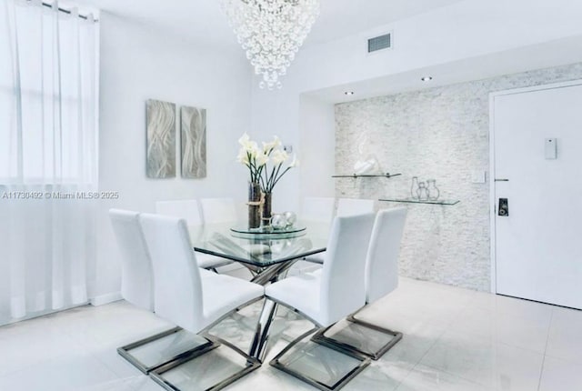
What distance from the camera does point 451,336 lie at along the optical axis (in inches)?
102

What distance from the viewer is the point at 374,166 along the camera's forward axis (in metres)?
4.25

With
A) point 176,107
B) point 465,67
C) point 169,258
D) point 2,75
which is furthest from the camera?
point 176,107

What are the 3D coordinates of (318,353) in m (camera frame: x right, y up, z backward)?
(0.19, -1.06, -2.37)

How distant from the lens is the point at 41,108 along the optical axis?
9.50 feet

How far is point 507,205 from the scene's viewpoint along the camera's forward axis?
3482 mm

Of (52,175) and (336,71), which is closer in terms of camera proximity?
(52,175)

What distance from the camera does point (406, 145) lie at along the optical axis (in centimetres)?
412

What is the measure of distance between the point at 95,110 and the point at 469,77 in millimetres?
3614

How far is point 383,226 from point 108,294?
8.94 feet

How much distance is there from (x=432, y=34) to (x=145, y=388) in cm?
353

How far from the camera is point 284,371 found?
212cm

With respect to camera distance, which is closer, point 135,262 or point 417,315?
point 135,262

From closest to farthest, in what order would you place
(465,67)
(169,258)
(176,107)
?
(169,258) → (465,67) → (176,107)

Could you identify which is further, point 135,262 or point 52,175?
point 52,175

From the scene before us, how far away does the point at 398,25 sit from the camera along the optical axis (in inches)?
135

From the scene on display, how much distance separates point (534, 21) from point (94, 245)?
417 cm

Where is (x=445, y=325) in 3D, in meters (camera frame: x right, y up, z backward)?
(1.23, -1.03, -2.81)

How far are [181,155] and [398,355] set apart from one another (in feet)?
9.66

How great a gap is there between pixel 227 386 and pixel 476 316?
2155mm

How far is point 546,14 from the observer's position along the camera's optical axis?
2688mm

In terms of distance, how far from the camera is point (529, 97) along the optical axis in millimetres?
3320

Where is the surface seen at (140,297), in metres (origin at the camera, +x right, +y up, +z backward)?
(-0.91, -0.62, -2.14)
